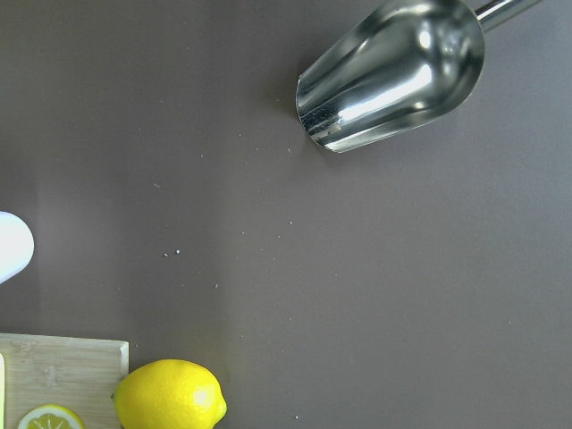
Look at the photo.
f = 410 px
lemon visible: yes
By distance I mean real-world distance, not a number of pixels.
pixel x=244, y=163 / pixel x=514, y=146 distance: 236 mm
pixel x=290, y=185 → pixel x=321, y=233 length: 50 mm
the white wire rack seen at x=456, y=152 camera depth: not found
